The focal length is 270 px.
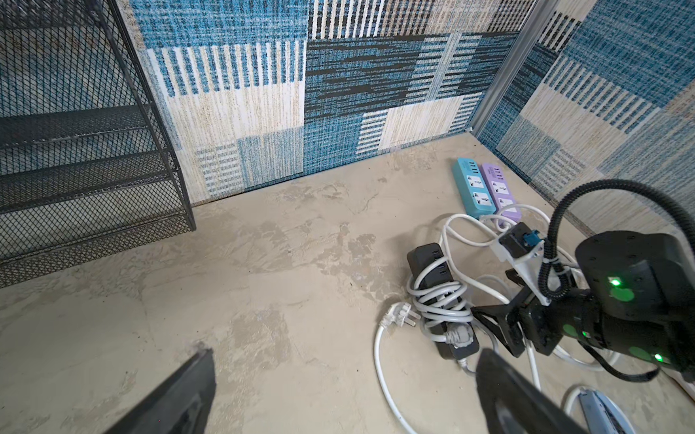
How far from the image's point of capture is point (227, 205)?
1.627ft

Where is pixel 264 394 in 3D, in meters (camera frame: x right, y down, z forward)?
(-0.105, 0.210, 0.343)

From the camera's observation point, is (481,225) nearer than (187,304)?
No

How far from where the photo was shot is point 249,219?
48.7 centimetres

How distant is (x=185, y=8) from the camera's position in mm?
293

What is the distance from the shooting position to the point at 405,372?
0.385m

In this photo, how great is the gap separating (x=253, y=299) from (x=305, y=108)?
0.313 meters

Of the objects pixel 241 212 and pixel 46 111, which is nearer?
pixel 46 111

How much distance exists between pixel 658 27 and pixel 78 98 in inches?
34.70

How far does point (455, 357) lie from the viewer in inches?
14.81

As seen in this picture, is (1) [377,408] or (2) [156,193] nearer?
(1) [377,408]

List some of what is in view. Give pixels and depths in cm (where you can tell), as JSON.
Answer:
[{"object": "pale grey cord", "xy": [440, 304]}, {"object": "plug", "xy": [396, 313], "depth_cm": 41.4}]

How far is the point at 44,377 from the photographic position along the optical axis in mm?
317

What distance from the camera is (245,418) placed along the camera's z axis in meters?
0.326

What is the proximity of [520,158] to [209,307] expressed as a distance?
2.642ft

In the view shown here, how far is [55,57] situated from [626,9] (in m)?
0.863

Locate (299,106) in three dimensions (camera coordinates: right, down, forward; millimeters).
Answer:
(-86, -183, 466)

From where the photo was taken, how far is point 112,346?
345 mm
